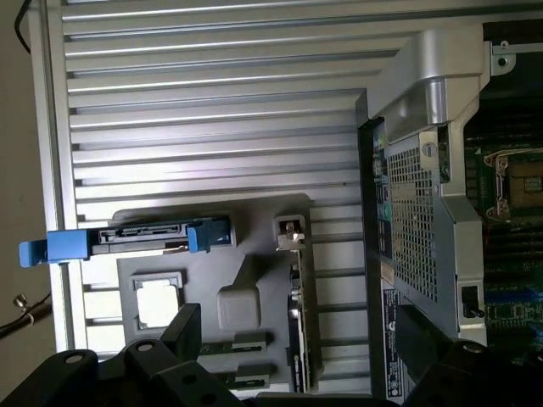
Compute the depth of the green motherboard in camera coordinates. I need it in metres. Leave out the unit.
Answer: 0.348
